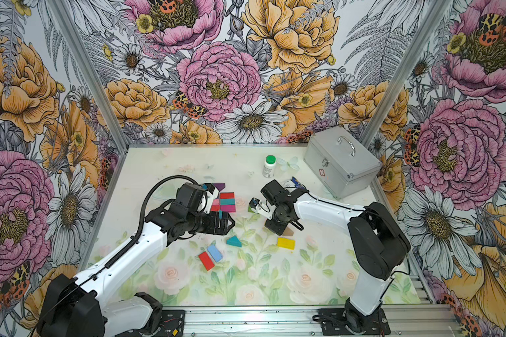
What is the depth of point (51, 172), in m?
0.78
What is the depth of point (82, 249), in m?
0.94
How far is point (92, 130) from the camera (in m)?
1.01
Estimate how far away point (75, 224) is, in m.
0.90
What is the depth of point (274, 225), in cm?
84.6
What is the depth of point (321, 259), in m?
0.89
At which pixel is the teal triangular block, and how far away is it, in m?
(234, 240), 0.911 m
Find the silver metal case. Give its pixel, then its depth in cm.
(330, 154), 99.5 cm
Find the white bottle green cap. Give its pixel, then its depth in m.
(268, 170), 1.078 m
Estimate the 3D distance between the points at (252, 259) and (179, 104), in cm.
70.4
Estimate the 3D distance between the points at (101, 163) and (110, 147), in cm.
10.6
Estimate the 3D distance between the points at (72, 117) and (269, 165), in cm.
75.7
